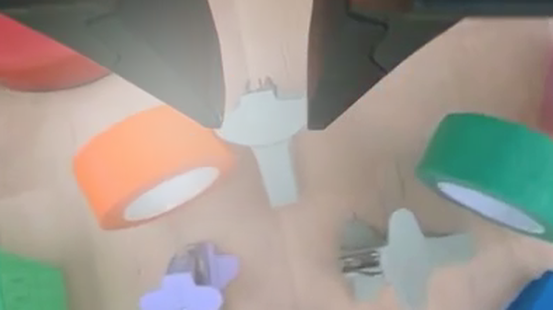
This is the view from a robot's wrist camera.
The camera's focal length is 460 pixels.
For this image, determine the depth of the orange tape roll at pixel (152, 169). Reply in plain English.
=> The orange tape roll at pixel (152, 169) sits 166 mm from the camera.
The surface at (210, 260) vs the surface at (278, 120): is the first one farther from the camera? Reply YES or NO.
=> YES
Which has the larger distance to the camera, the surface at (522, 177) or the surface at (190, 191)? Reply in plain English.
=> Looking at the surface at (522, 177) and the surface at (190, 191), the one further back is the surface at (190, 191).
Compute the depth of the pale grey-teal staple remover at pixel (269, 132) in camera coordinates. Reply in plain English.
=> The distance between the camera and the pale grey-teal staple remover at pixel (269, 132) comes out to 180 mm.
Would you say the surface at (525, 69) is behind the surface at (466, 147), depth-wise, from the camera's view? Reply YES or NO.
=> YES
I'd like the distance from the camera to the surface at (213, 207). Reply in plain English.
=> The depth at the surface at (213, 207) is 218 mm.
